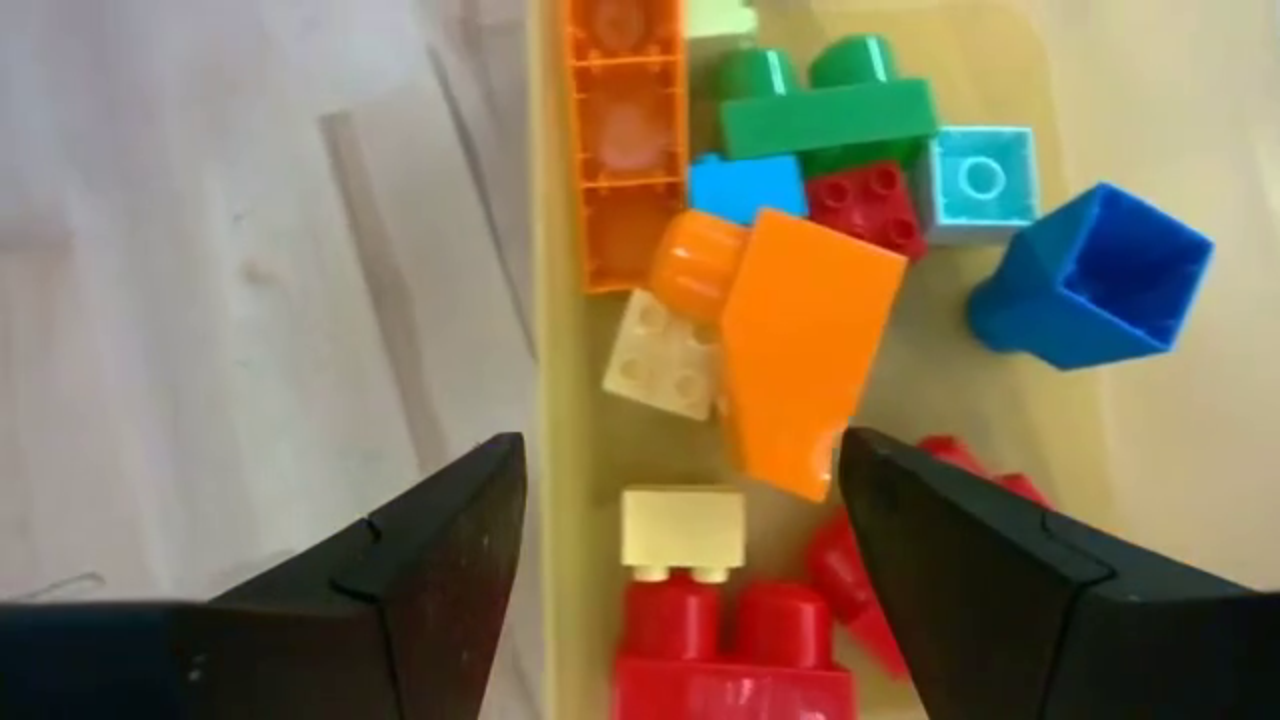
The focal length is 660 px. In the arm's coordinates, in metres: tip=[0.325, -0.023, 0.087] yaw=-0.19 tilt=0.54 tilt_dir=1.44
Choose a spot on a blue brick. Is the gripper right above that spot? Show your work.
Blue brick: pixel (1101, 251)
Where the gripper would land: (680, 474)
Error right in the picture ~ 0.108 m
Error up in the picture ~ 0.056 m
Picture right, in the arm's axes = (cos(yaw), sin(yaw)) = (cos(-0.19), sin(-0.19)) = (0.982, -0.189)
Picture up, in the arm's axes = (-sin(yaw), cos(yaw)) = (0.189, 0.982)
Move = error right * picture right + error up * picture up = 0.108 * (0.982, -0.189) + 0.056 * (0.189, 0.982) = (0.117, 0.035) m
Goal = tip + move = (0.325, -0.023) + (0.117, 0.035) = (0.442, 0.012) m
Length of the move = sqrt(0.117**2 + 0.035**2) = 0.122 m
Lined up (within 0.02 m)? 0.122 >= 0.02, so no
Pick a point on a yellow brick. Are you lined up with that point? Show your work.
Yellow brick: pixel (683, 519)
Where the gripper would land: (680, 474)
Error right in the picture ~ -0.001 m
Error up in the picture ~ -0.012 m
Picture right, in the arm's axes = (cos(yaw), sin(yaw)) = (cos(-0.19), sin(-0.19)) = (0.982, -0.189)
Picture up, in the arm's axes = (-sin(yaw), cos(yaw)) = (0.189, 0.982)
Move = error right * picture right + error up * picture up = -0.001 * (0.982, -0.189) + (-0.012) * (0.189, 0.982) = (-0.003, -0.012) m
Goal = tip + move = (0.325, -0.023) + (-0.003, -0.012) = (0.322, -0.035) m
Length of the move = sqrt((-0.003)**2 + (-0.012)**2) = 0.012 m
Lined up (within 0.02 m)? 0.012 < 0.02, so yes
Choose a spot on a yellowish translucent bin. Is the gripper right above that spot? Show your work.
Yellowish translucent bin: pixel (1141, 81)
Where the gripper would land: (680, 474)
Error right in the picture ~ 0.164 m
Error up in the picture ~ 0.137 m
Picture right, in the arm's axes = (cos(yaw), sin(yaw)) = (cos(-0.19), sin(-0.19)) = (0.982, -0.189)
Picture up, in the arm's axes = (-sin(yaw), cos(yaw)) = (0.189, 0.982)
Move = error right * picture right + error up * picture up = 0.164 * (0.982, -0.189) + 0.137 * (0.189, 0.982) = (0.187, 0.104) m
Goal = tip + move = (0.325, -0.023) + (0.187, 0.104) = (0.512, 0.081) m
Length of the move = sqrt(0.187**2 + 0.104**2) = 0.214 m
Lined up (within 0.02 m)? 0.214 >= 0.02, so no
